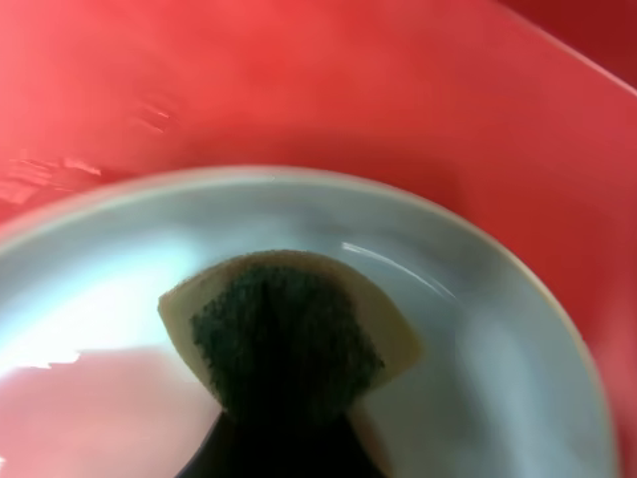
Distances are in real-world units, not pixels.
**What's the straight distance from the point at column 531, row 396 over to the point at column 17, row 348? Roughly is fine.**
Roughly 133 mm

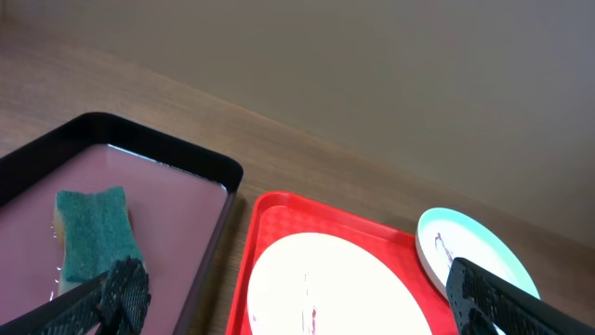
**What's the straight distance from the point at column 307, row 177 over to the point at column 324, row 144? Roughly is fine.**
Roughly 144 mm

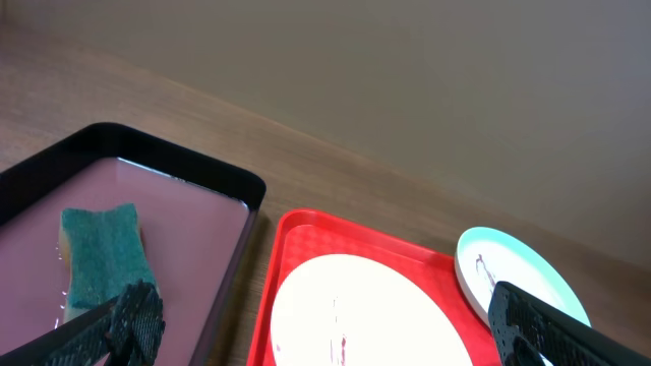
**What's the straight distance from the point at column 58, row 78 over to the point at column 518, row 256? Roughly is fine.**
Roughly 684 mm

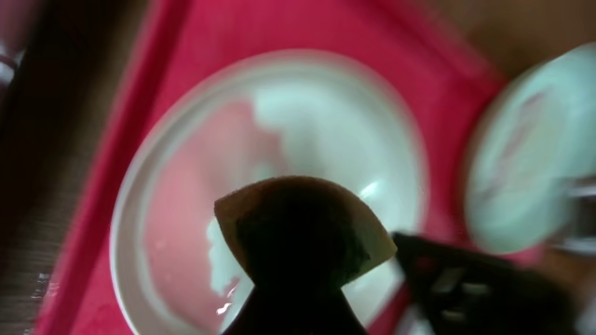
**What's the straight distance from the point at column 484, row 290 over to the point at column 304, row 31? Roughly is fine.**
Roughly 171 mm

